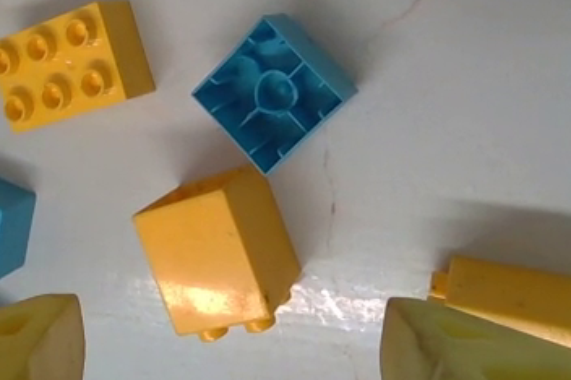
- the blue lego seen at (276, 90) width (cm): 4
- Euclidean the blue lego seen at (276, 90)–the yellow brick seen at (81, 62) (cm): 6
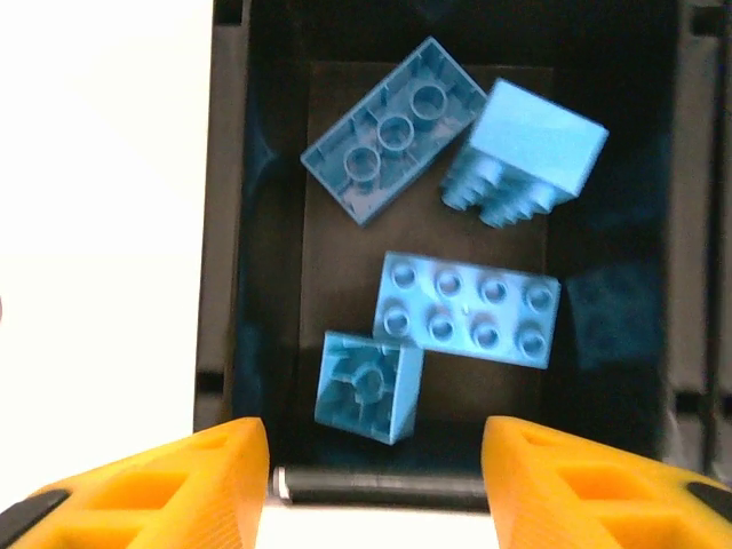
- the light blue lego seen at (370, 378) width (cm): 4
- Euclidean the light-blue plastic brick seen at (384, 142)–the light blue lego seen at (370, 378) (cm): 9
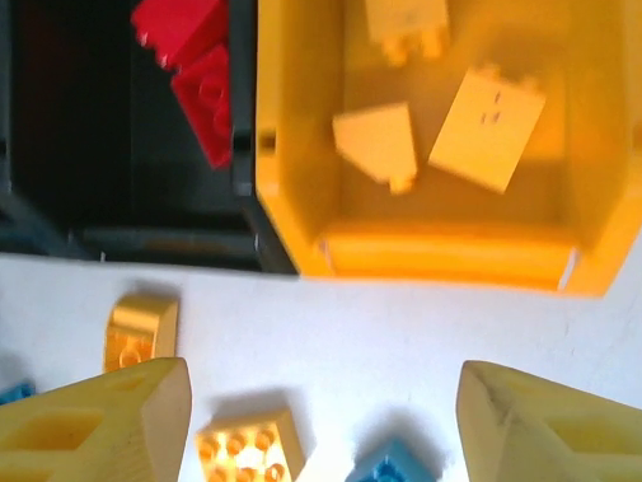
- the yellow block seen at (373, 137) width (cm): 3
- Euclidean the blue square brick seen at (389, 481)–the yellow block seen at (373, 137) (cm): 16
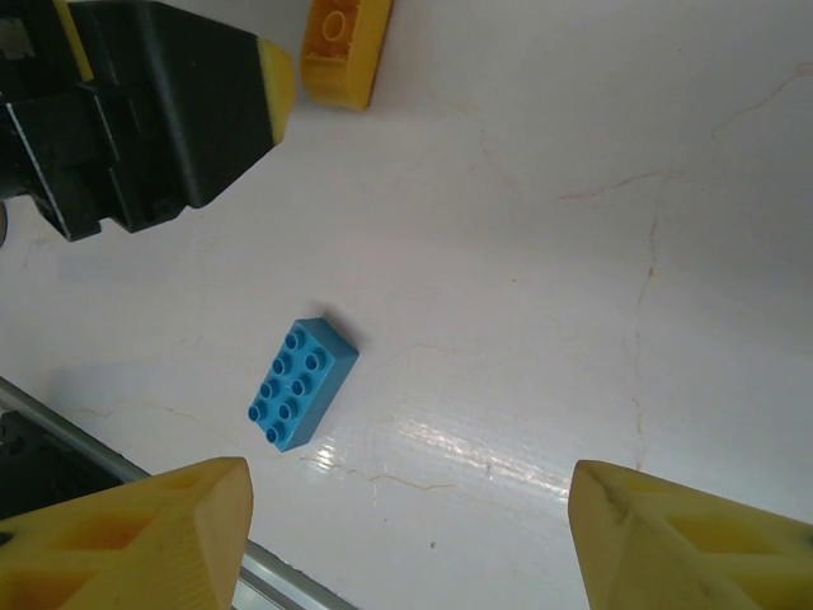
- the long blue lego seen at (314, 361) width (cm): 3
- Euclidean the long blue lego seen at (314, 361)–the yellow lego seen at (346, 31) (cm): 15
